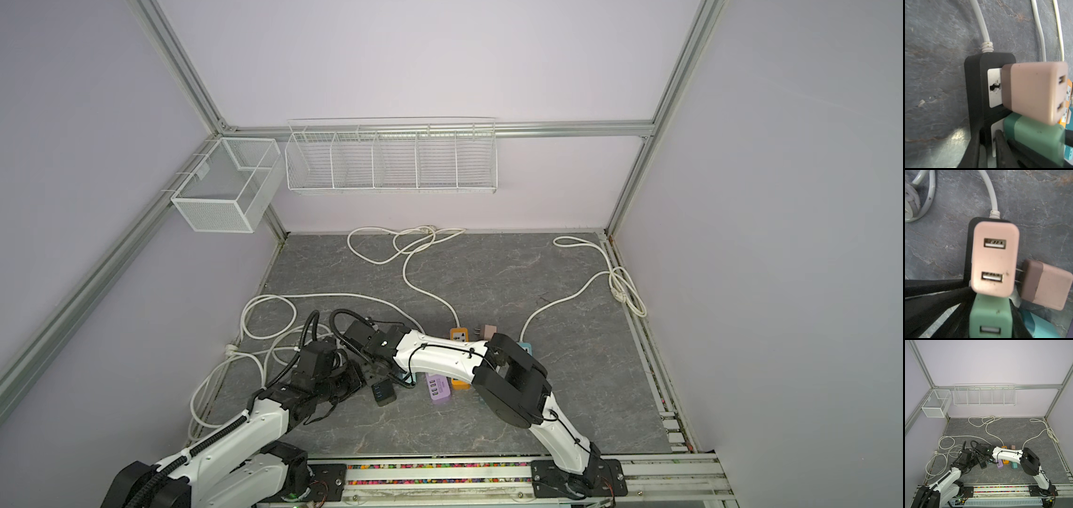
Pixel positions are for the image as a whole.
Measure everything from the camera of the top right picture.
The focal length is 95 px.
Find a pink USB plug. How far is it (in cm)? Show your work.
Location: (1035, 92)
Edges: (1034, 62), (1034, 119)
Size in the image = 119 - 62 = 57 px
True size ≈ 3.9 cm
Depth = focal length * true size / size in the image = 95 * 3.9 / 57 = 6.5 cm
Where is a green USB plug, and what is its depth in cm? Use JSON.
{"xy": [1035, 135], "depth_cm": 7.3}
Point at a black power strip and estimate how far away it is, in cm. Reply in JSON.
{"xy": [975, 90], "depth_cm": 9.0}
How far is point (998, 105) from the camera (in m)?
0.093
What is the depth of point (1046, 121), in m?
0.064
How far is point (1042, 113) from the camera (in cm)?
6.5
